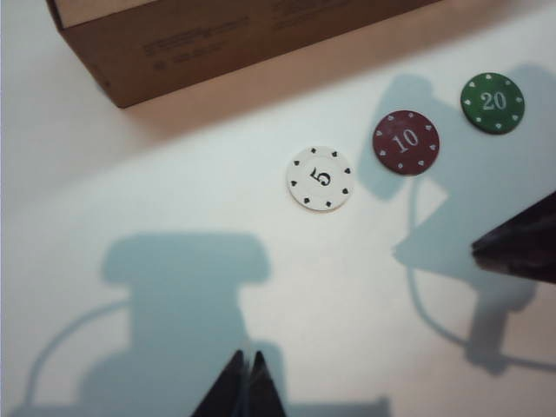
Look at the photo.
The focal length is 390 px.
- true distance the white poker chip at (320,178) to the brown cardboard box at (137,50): 0.116 m.
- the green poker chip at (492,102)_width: 0.039 m.
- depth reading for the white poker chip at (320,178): 0.228 m.
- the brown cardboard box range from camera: 0.199 m.
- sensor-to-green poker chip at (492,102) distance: 0.242 m.
